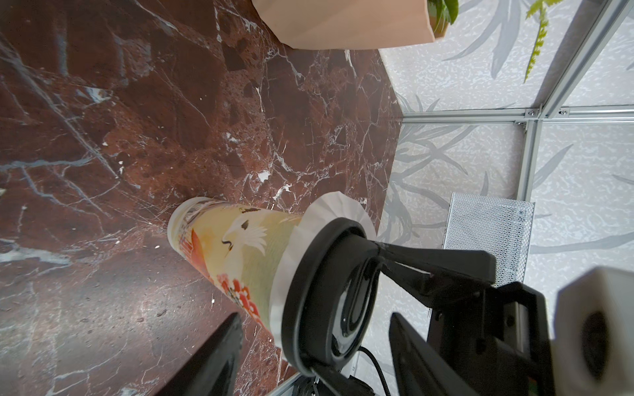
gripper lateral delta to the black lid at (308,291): Left by 0.4 centimeters
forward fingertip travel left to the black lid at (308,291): 1.9 centimeters
